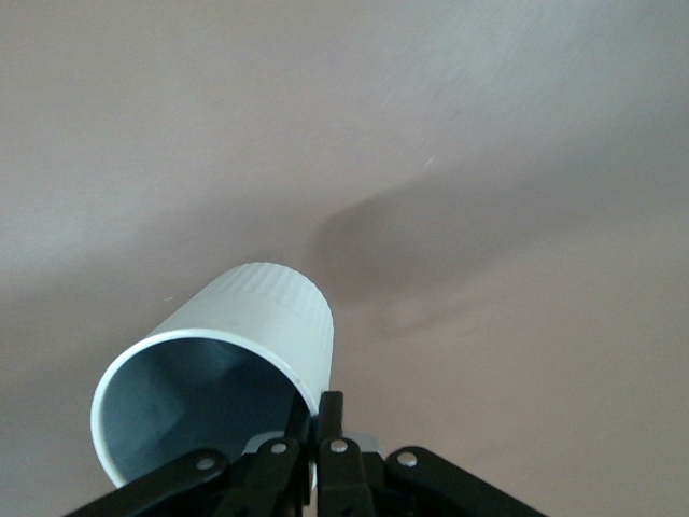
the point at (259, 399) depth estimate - 21.6 cm
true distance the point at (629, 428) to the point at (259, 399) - 31.7 cm
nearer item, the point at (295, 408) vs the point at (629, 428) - the point at (295, 408)
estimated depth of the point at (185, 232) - 31.0 cm
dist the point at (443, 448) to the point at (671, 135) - 29.2 cm
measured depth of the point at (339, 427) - 13.2 cm
